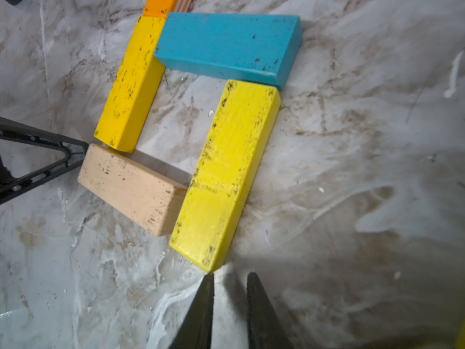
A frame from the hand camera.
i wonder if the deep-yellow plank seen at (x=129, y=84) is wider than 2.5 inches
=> no
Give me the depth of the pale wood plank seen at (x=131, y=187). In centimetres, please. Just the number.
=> 12
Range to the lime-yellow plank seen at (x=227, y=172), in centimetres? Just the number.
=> 10
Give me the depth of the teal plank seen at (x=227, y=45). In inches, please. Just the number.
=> 4
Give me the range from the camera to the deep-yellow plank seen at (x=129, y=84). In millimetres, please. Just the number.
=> 137
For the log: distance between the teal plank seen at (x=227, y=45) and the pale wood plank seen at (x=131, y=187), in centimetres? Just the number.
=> 10
